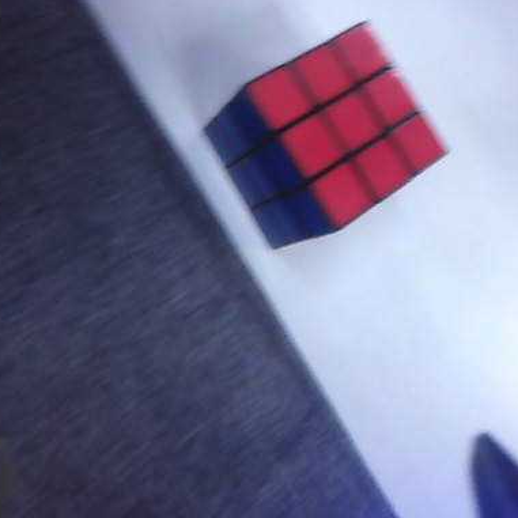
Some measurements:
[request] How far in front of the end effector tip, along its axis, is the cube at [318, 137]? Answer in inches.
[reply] Roughly 4.8 in.
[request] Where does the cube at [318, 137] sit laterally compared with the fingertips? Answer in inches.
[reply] 0.6 in to the right to line up with the cube at [318, 137].
